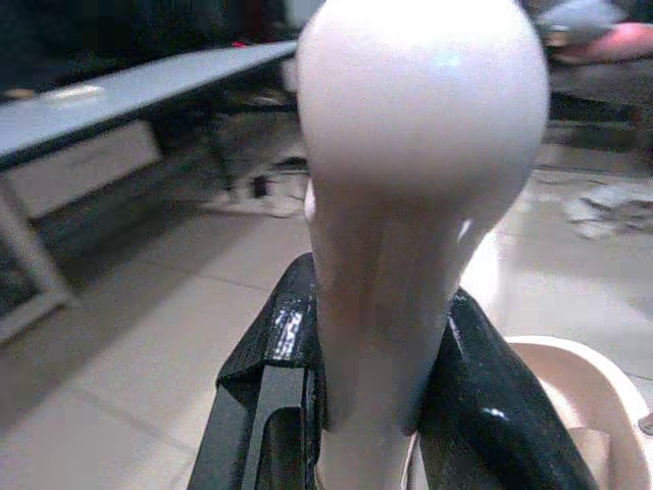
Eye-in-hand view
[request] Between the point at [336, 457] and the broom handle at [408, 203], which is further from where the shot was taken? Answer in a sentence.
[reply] From the camera's viewpoint, the farther of the broom handle at [408, 203] and the point at [336, 457] is the point at [336, 457].
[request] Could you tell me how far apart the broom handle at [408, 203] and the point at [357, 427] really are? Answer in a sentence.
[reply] The distance of the broom handle at [408, 203] from the point at [357, 427] is about 0.041 m.
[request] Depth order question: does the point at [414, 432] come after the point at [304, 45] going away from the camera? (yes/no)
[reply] yes
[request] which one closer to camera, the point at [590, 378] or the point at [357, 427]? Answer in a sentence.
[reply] Between the point at [590, 378] and the point at [357, 427], the one that comes first in depth is the point at [357, 427].
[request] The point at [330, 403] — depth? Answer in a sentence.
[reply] The estimated depth of the point at [330, 403] from the camera is 0.070 m.
